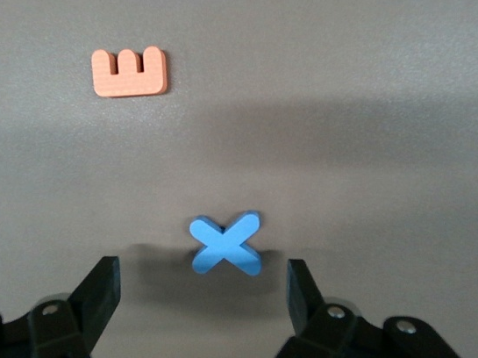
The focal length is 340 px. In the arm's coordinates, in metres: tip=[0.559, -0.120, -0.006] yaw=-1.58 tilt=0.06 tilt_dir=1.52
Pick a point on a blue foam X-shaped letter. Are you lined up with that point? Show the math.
Blue foam X-shaped letter: at (226, 244)
Going straight down, the gripper lands at: (203, 278)
Error right in the image ≈ 0.012 m
Error up in the image ≈ 0.021 m
Image right, in the arm's axes = (cos(yaw), sin(yaw)) = (cos(-1.58), sin(-1.58)) = (-0.009, -1.000)
Image up, in the arm's axes = (-sin(yaw), cos(yaw)) = (1.000, -0.009)
Move = error right * image right + error up * image up = 0.012 * (-0.009, -1.000) + 0.021 * (1.000, -0.009) = (0.021, -0.012) m
New position = tip + move = (0.559, -0.120) + (0.021, -0.012) = (0.580, -0.132) m
Distance to move = sqrt(0.021^2 + (-0.012)^2) = 0.024 m
Lined up (within 0.02 m)? 0.024 >= 0.02, so no
